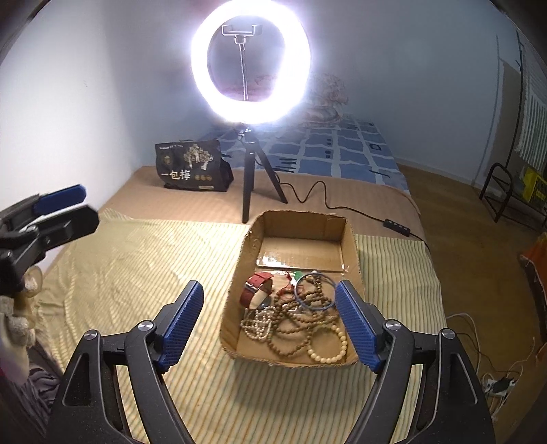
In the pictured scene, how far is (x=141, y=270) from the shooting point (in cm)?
36.9

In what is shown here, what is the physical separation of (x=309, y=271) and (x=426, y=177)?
159.6 cm

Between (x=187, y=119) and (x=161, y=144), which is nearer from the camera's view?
(x=161, y=144)

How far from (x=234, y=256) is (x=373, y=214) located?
341 mm

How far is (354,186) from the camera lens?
564 millimetres

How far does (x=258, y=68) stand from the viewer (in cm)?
110.0

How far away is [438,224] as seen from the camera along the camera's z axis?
912 mm

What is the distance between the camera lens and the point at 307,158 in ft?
2.438

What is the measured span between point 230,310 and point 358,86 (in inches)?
62.56

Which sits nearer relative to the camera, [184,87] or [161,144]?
[161,144]

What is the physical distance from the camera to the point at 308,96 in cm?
93.8

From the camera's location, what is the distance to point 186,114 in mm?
909

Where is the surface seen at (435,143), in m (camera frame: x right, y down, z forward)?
(1.340, -0.673, 1.208)

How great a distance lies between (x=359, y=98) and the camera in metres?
1.220

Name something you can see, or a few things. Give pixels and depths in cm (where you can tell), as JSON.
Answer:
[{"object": "black printed bag", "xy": [191, 167], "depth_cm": 55.0}, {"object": "pale pearl strand", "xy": [256, 324]}, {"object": "yellow striped cloth", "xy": [136, 273], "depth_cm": 36.5}, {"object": "cream bead bracelet", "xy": [328, 348]}, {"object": "shallow cardboard box", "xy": [352, 239], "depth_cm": 32.8}, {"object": "red-strapped watch", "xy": [254, 289], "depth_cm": 27.1}]

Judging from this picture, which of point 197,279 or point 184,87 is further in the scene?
point 184,87

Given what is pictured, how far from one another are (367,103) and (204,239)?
1.491 m

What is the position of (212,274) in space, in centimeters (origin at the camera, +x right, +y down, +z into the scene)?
(-10.3, 8.5, 36.4)
